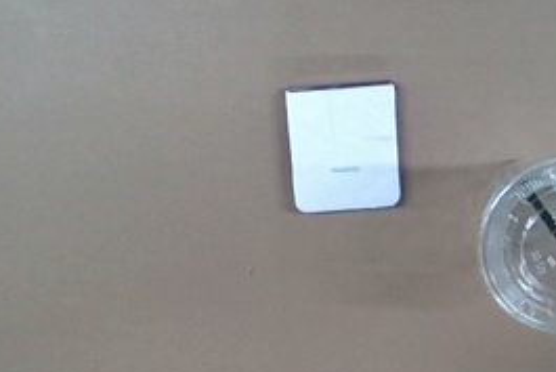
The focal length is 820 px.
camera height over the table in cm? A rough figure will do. 58 centimeters
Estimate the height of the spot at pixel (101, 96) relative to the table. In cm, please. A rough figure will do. 0 centimeters
